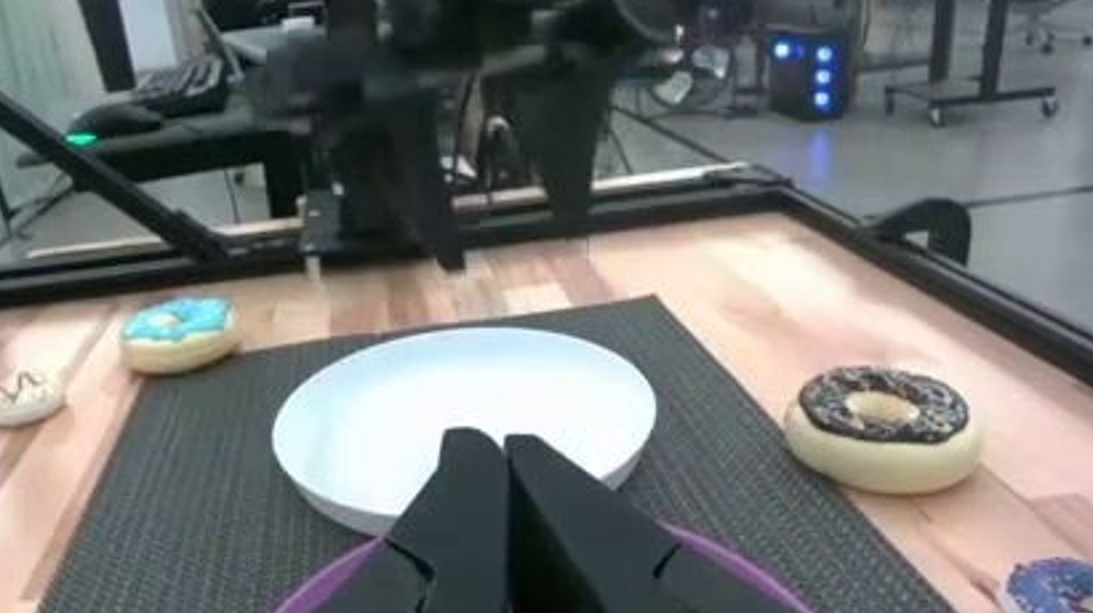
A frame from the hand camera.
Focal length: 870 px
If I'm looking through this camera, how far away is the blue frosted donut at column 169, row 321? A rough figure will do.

Approx. 60 cm

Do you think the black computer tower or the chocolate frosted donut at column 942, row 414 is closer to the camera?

The chocolate frosted donut

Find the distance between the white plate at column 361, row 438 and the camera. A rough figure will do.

Approx. 47 cm

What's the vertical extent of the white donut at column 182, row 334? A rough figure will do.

Approx. 3 cm

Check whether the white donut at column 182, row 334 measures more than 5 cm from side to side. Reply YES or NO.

YES

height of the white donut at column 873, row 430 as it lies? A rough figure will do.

Approx. 3 cm

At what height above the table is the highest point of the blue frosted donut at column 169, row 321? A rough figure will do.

Approx. 3 cm

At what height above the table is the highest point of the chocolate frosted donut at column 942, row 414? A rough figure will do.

Approx. 3 cm

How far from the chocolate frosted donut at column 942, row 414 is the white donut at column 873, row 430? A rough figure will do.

Approx. 4 cm

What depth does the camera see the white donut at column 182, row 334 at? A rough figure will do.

Approx. 57 cm

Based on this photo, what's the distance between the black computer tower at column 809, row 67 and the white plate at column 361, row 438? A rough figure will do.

Approx. 401 cm

